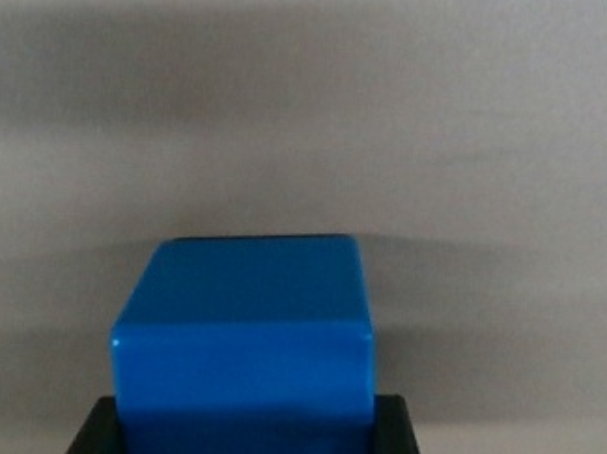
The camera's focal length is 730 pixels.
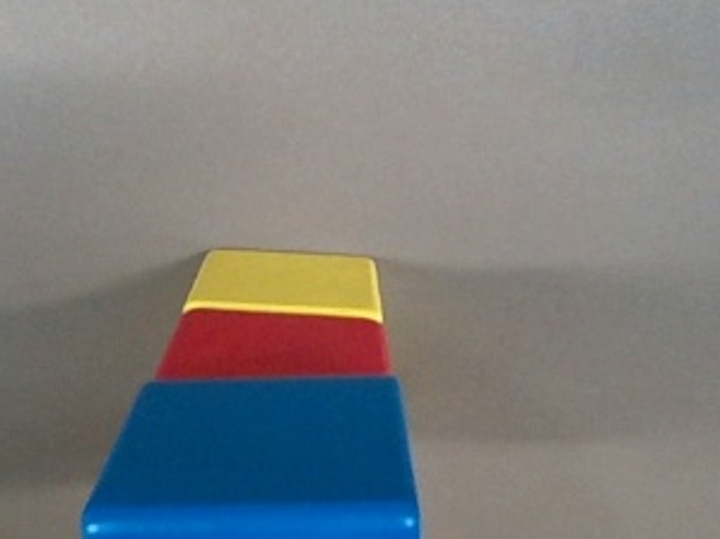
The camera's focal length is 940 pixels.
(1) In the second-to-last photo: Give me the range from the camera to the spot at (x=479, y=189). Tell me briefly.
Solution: The spot at (x=479, y=189) sits about 17 centimetres away.
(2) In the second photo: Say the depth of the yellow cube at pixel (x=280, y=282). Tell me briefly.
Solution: 25 centimetres or so.
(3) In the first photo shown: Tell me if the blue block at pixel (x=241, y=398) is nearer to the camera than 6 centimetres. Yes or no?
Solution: no
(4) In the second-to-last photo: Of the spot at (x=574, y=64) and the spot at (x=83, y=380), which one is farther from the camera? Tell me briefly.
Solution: That would be the spot at (x=83, y=380).
